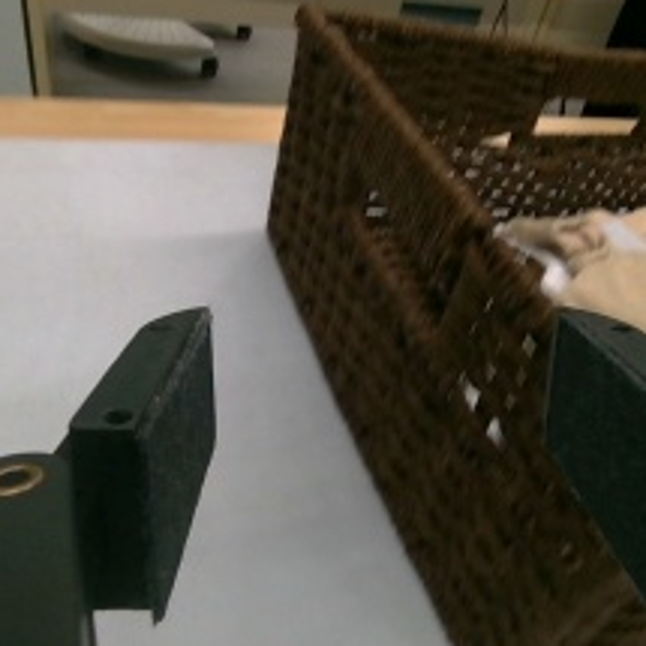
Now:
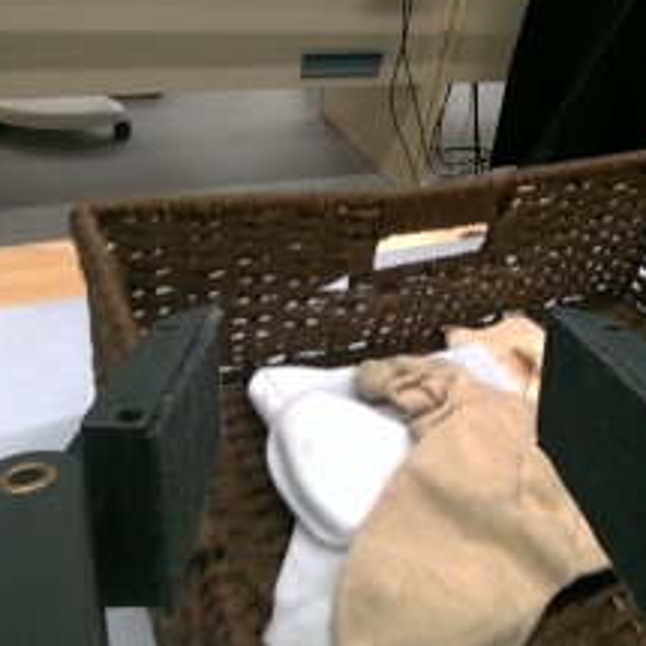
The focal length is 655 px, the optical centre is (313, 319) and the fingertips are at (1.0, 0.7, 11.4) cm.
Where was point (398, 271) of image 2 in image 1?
[555, 139]
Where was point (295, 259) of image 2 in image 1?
[470, 104]
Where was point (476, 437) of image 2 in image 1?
[630, 279]
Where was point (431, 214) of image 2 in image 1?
[599, 82]
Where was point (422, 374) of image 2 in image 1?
[580, 221]
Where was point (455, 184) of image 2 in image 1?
[625, 54]
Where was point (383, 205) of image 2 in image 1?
[559, 62]
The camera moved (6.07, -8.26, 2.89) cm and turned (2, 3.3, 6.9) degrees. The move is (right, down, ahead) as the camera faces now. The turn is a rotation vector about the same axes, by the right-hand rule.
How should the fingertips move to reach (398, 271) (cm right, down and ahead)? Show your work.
Same point in image 1: (555, 139)
Lens distortion: small
With the camera's turn undone = (555, 139) rotated by (-2, -3.3, -6.9) degrees = (490, 142)
Parallax in y = 142 - 271 = -129 px
Pixels from centre = 142 - 319 = -177 px
Depth = (focal length × move down - pixels from centre × move ahead) / parallax = (655 × (-8.26) - (-177) × 2.89) / (-129) = (-5410.3 - (-511.53)) / (-129) = -4898.77 / (-129) = 38.0 cm
Right of the camera = (x - centre x) × depth / focal length = (398 - 313) × 38.0 / 655 = 4.9 cm
Down from the camera = (y - centre y) × depth / focal length = (271 - 319) × 38.0 / 655 = -2.8 cm
Offset = (right, down, depth) - fingertips = (4.9, -2.8, 38.0) - (1.0, 0.7, 11.4) = (3.9, -3.5, 26.6) cm
Between the fingers? no
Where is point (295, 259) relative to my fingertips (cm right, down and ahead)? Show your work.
Same point in image 1: (470, 104)
Lens distortion: small
With the camera's turn undone = (470, 104) rotated by (-2, -3.3, -6.9) degrees = (404, 117)
Parallax in y = 117 - 259 = -142 px
Pixels from centre = 117 - 319 = -202 px
Depth = (focal length × move down - pixels from centre × move ahead) / parallax = (655 × (-8.26) - (-202) × 2.89) / (-142) = (-5410.3 - (-583.78)) / (-142) = -4826.52 / (-142) = 34.0 cm
Right of the camera = (x - centre x) × depth / focal length = (295 - 313) × 34.0 / 655 = -0.9 cm
Down from the camera = (y - centre y) × depth / focal length = (259 - 319) × 34.0 / 655 = -3.1 cm
Offset = (right, down, depth) - fingertips = (-0.9, -3.1, 34.0) - (1.0, 0.7, 11.4) = (-1.9, -3.8, 22.6) cm
Between the fingers? no
